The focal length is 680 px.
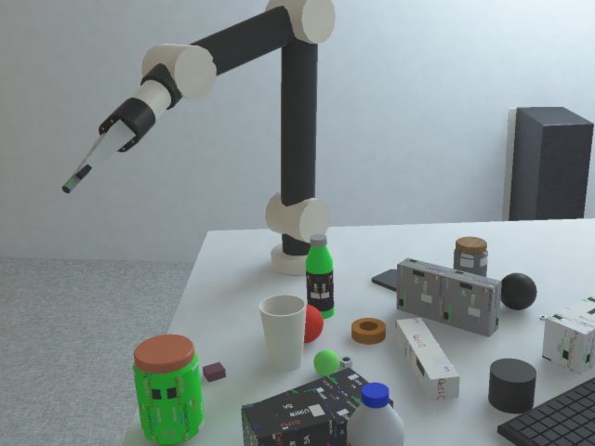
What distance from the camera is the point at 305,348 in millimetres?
1125

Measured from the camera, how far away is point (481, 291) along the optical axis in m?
1.118

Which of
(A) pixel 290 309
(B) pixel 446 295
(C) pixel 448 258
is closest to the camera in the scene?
(A) pixel 290 309

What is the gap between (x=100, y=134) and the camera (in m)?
1.121

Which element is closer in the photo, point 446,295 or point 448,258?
point 446,295

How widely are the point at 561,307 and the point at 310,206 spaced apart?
0.505 meters

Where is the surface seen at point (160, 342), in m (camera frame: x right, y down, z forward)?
(-0.185, 0.162, 0.913)

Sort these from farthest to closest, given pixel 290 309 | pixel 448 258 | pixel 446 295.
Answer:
pixel 448 258 → pixel 446 295 → pixel 290 309

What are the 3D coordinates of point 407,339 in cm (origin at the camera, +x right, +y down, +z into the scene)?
(17.4, 18.4, 107.1)

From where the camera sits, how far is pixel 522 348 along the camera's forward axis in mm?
1098

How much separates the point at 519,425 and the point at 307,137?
26.57 inches

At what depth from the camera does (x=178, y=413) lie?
0.887 meters

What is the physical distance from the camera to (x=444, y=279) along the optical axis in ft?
3.792

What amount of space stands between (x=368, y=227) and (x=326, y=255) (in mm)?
475

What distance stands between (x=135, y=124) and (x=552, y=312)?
0.788 meters

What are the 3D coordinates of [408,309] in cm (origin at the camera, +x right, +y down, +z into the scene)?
(20.1, 15.7, 122.5)

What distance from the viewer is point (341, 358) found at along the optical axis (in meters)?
1.074

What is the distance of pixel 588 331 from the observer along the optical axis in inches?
39.62

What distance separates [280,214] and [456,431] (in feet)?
2.005

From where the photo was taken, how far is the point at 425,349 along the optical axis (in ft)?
3.412

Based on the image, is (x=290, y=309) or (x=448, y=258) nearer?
(x=290, y=309)

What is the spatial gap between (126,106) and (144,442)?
0.518 meters
